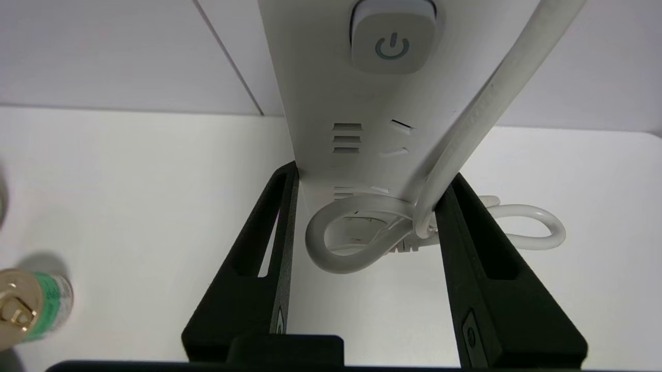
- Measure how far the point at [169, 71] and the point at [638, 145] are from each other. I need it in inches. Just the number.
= 18.2
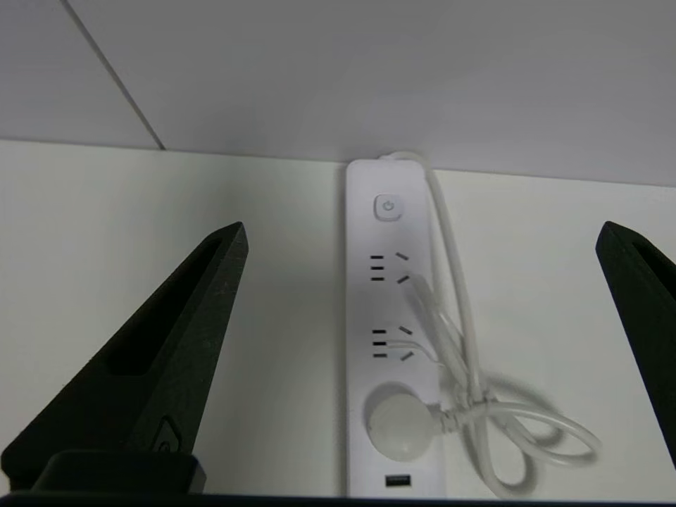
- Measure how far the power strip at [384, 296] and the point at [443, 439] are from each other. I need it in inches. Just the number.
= 3.5
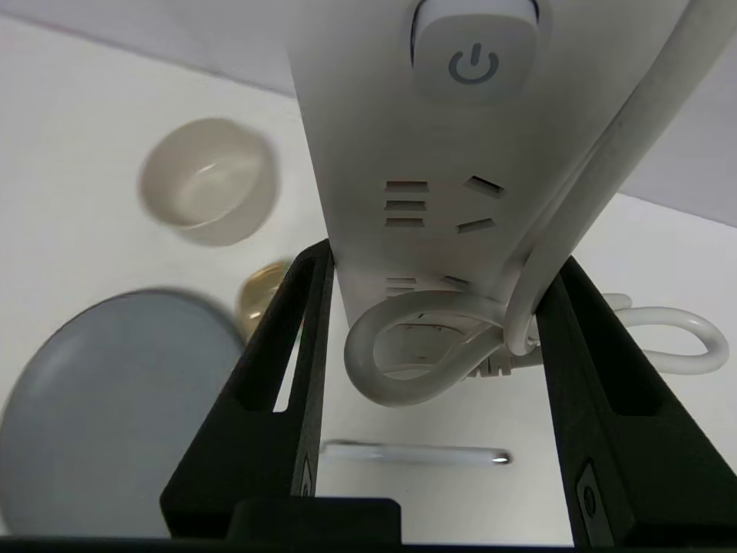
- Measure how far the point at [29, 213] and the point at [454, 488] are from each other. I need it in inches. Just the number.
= 20.2
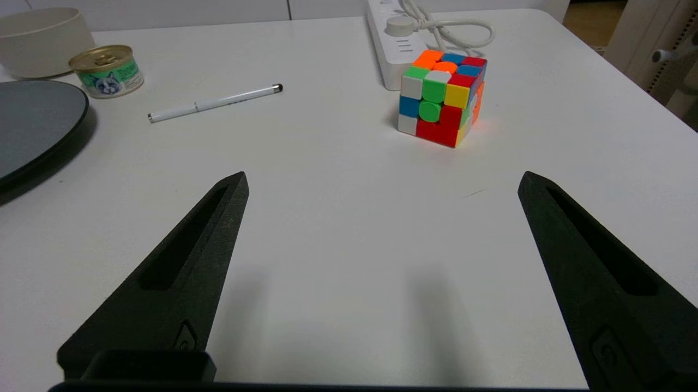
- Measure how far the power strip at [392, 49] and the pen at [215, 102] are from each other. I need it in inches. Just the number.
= 8.1
